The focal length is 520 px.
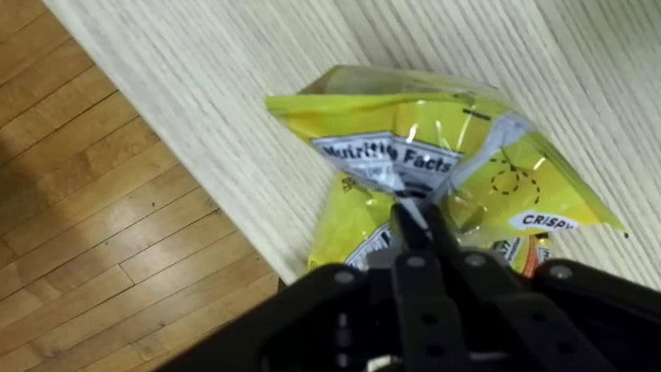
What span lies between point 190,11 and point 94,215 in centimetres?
94.9

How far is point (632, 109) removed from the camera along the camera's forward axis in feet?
0.716

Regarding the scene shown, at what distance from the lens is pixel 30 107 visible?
3.184 ft

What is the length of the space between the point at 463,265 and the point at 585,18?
5.31 inches

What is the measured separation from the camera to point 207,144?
230 mm

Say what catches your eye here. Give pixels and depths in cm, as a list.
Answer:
- crinkled yellow snack bag (553, 178): 16.6 cm

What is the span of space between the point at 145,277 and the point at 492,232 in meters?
1.048

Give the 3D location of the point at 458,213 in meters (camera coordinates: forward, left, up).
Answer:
(0.166, -0.041, -0.009)

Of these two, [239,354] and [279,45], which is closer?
[239,354]

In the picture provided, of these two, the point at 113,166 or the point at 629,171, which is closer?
the point at 629,171

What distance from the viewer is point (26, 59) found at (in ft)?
3.077

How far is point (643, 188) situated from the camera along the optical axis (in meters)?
0.231

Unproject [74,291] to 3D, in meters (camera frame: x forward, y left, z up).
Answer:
(1.118, 0.555, -0.228)

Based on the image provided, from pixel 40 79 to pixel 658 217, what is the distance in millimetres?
1010

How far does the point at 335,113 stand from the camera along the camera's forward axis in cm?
16.3

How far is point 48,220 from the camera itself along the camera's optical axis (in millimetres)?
1057

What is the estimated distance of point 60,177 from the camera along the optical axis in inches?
40.21

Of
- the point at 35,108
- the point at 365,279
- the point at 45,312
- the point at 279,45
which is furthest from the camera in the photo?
the point at 45,312
